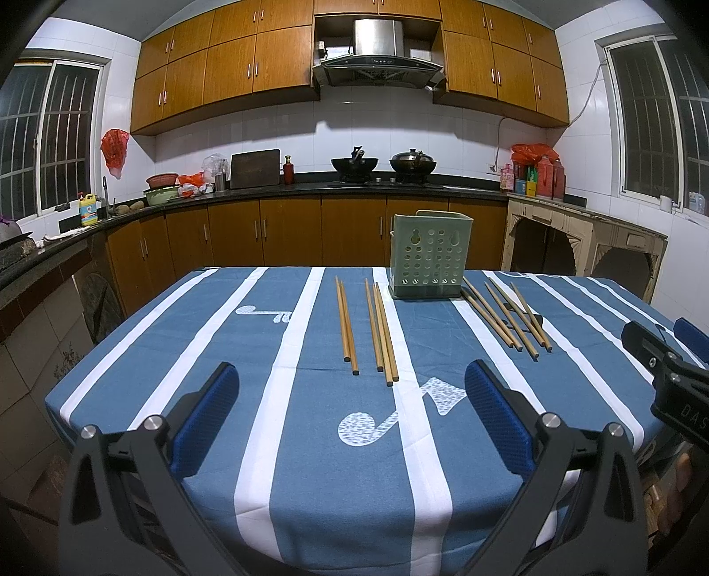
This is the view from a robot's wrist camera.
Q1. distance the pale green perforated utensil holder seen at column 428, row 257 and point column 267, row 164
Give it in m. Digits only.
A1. 1.92

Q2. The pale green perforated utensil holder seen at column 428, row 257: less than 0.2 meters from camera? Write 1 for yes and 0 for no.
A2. 0

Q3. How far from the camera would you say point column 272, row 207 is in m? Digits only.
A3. 1.54

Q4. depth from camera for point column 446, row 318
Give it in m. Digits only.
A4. 0.40

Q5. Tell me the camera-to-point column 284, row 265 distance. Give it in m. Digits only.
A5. 1.69

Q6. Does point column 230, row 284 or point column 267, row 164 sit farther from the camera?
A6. point column 267, row 164

